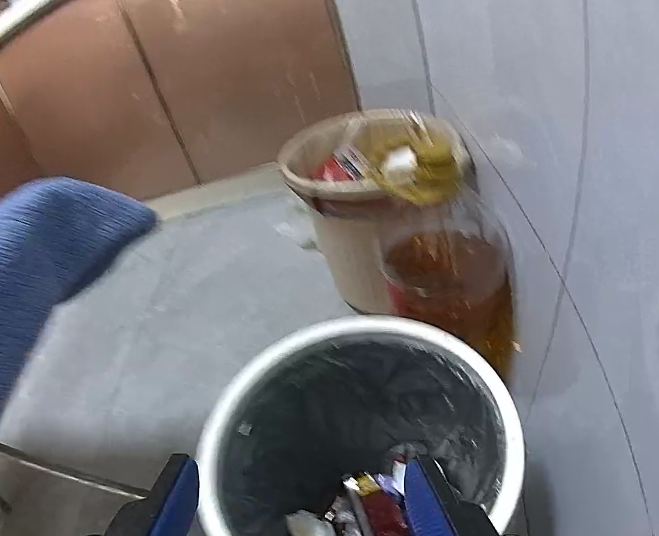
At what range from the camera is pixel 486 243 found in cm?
50.3

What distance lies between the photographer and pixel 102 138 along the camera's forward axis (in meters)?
1.006

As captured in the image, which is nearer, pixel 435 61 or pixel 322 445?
pixel 322 445

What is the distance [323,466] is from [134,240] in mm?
310

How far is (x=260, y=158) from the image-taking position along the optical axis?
3.535 feet

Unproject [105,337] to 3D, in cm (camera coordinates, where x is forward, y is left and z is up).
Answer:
(86.9, 50.7, -14.0)

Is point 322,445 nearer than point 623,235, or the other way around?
point 623,235

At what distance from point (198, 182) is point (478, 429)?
99.8 cm

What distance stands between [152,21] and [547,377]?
102.5 centimetres

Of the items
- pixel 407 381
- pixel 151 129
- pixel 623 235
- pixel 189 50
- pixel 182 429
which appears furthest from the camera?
pixel 151 129

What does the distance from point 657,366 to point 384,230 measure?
420 millimetres

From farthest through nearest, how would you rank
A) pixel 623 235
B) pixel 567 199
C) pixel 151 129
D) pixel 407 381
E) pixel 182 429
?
pixel 151 129
pixel 182 429
pixel 407 381
pixel 567 199
pixel 623 235

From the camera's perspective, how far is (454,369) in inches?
13.27

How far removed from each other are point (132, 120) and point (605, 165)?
1.062 m

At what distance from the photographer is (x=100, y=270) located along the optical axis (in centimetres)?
37.9

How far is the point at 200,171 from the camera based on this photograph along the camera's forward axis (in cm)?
109.6

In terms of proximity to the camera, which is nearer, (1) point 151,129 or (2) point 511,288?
(2) point 511,288

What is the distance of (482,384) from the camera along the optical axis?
0.309 m

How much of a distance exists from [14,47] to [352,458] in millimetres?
1232

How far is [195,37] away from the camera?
862 millimetres

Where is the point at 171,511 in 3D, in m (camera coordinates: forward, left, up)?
(0.077, 0.034, -0.051)

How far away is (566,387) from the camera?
0.321m

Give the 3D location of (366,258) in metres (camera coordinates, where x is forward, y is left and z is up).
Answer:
(0.633, -0.054, 0.014)
